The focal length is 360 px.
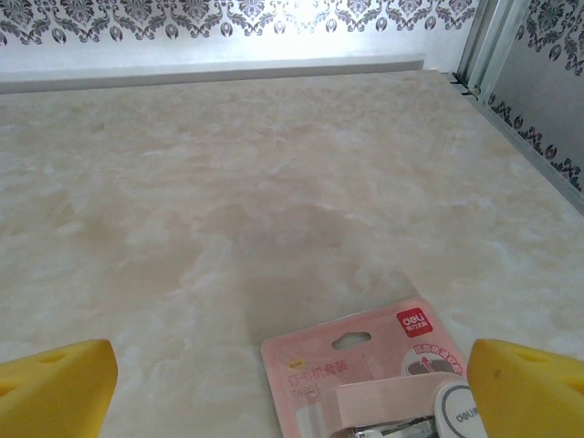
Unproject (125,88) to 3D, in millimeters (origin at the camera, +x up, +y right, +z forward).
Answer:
(148, -183, 390)

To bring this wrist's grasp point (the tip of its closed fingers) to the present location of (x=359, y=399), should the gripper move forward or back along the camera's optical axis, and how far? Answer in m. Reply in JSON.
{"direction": "forward", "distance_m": 0.054}

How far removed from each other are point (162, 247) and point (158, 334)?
6.2 centimetres

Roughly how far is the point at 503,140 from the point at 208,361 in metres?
0.313

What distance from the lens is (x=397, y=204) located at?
0.868 ft

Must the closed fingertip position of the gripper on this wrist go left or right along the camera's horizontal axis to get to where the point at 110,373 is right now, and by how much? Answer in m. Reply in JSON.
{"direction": "left", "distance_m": 0.047}

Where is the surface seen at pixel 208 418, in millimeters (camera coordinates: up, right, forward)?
(-89, -38, 162)

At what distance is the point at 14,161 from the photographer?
294mm

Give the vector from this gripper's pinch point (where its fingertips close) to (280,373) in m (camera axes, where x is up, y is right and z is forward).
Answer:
(-0.039, -0.006, 0.083)

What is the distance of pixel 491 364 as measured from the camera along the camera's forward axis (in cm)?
8.5

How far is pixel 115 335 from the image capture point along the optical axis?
190 millimetres

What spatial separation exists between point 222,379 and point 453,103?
1.150 feet

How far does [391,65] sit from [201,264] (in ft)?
1.218

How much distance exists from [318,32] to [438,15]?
143 millimetres

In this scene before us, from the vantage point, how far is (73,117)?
34.6 cm

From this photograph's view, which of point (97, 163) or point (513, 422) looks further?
point (97, 163)

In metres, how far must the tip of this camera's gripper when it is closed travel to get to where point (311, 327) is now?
0.104

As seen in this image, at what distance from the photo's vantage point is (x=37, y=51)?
0.386 metres

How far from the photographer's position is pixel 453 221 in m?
0.253

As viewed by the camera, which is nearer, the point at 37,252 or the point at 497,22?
the point at 37,252

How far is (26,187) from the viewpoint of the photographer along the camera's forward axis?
273 mm

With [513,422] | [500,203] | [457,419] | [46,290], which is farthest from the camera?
[500,203]

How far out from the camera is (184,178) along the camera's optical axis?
11.11 inches

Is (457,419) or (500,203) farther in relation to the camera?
(500,203)

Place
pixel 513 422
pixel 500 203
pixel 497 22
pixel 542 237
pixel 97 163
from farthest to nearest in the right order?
pixel 497 22, pixel 97 163, pixel 500 203, pixel 542 237, pixel 513 422

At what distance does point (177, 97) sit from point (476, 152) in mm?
298

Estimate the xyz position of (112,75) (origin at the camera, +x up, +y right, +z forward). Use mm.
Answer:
(172, -208, 413)
